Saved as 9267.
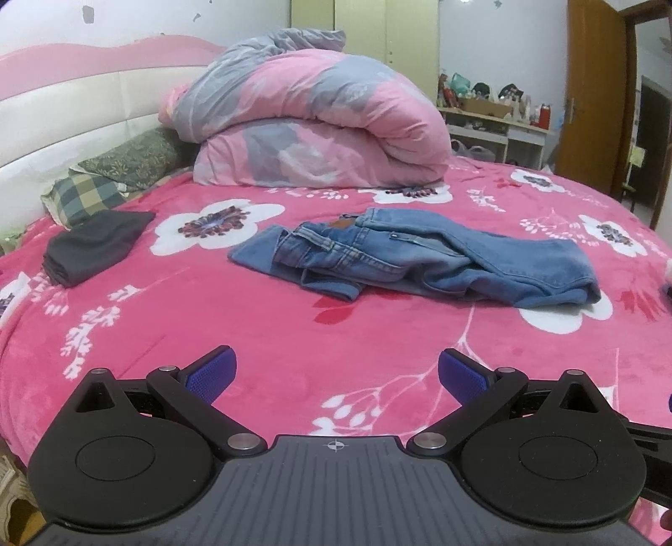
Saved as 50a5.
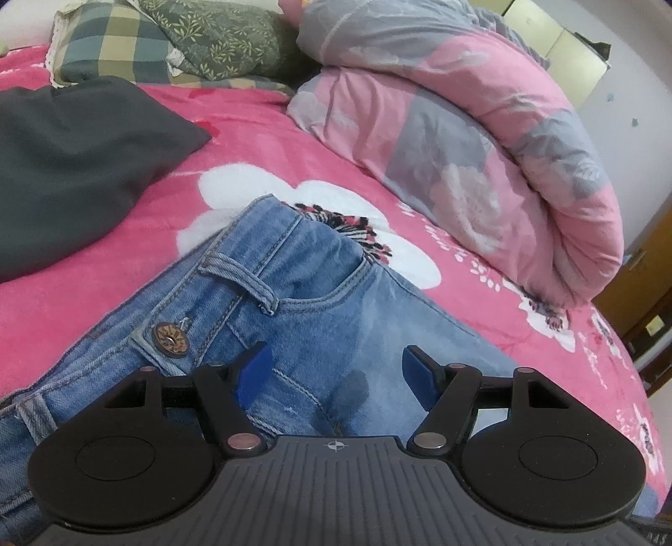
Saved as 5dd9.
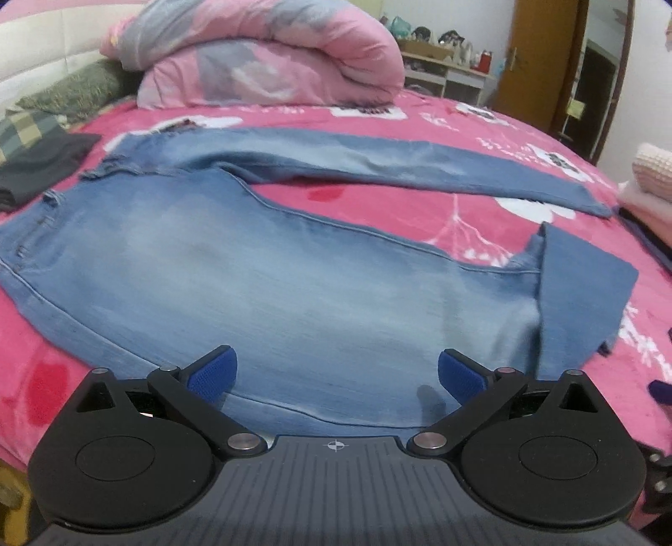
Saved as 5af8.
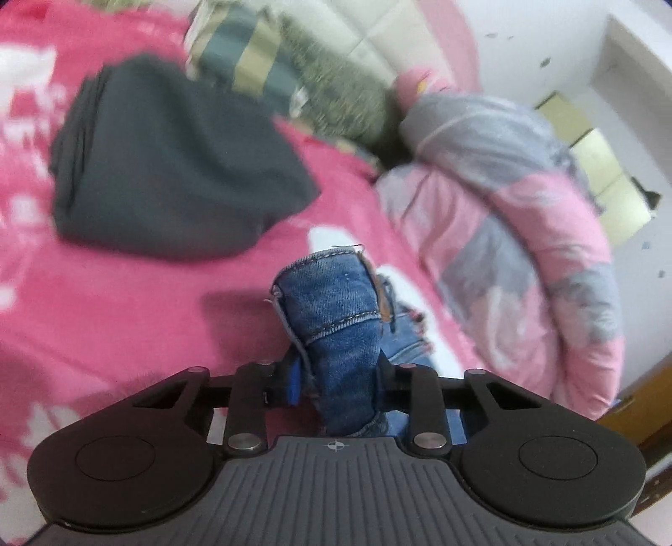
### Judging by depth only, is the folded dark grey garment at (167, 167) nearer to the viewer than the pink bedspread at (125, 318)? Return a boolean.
false

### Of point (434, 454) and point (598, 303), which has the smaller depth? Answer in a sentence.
Weighing point (434, 454) against point (598, 303) for camera distance, the nearer is point (434, 454).

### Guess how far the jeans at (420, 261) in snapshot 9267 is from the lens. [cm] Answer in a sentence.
The jeans at (420, 261) in snapshot 9267 lies at roughly 35.5 cm from the camera.

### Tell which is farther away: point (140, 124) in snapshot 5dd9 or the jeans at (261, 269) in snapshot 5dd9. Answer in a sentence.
Checking point (140, 124) in snapshot 5dd9 against the jeans at (261, 269) in snapshot 5dd9, the farther from the camera turns out to be point (140, 124) in snapshot 5dd9.

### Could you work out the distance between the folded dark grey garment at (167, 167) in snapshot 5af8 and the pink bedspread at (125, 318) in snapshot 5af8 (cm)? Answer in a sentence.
The distance separating the folded dark grey garment at (167, 167) in snapshot 5af8 and the pink bedspread at (125, 318) in snapshot 5af8 is roughly 8.9 cm.

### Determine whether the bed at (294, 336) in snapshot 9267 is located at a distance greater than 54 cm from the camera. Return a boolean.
false

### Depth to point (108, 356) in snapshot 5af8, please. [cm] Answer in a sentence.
The camera's distance to point (108, 356) in snapshot 5af8 comes out to 10.1 cm.

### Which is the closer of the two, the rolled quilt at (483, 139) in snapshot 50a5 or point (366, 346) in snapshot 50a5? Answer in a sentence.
Of the two, the rolled quilt at (483, 139) in snapshot 50a5 and point (366, 346) in snapshot 50a5, the one nearest the camera is point (366, 346) in snapshot 50a5.

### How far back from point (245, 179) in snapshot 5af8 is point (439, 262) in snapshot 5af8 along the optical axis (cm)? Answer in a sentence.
From the camera, point (439, 262) in snapshot 5af8 is more distant than point (245, 179) in snapshot 5af8 by 30.0 cm.

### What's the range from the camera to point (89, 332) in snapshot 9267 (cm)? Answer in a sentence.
Looking through the camera, point (89, 332) in snapshot 9267 is about 29.1 cm away.

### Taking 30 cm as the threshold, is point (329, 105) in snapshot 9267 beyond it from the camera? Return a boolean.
true

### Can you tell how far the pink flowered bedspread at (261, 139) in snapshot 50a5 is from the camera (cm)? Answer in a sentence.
As far as I can tell, the pink flowered bedspread at (261, 139) in snapshot 50a5 is 35.3 cm from the camera.

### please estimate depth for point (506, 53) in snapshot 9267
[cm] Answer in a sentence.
The camera sees point (506, 53) in snapshot 9267 at a depth of 161.0 cm.

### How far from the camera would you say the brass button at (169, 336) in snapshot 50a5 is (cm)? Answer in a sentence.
Relative to the camera, the brass button at (169, 336) in snapshot 50a5 sits at a depth of 12.4 cm.

